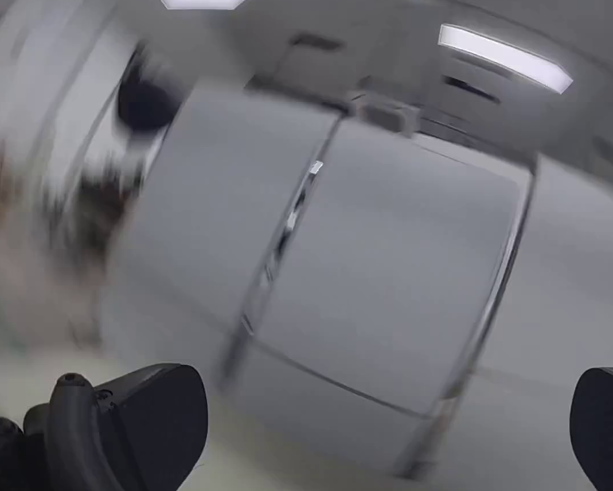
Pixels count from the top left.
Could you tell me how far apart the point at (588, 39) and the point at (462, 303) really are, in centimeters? About 501.4 cm apart.
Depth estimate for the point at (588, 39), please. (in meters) Roughly 2.873 m.
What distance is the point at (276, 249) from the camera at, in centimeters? Its depth is about 160.5 cm.
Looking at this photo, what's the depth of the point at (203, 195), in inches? Maybe 69.5 in.
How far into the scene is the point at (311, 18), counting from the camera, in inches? 221.7 in or so.
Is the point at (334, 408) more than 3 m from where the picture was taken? No.
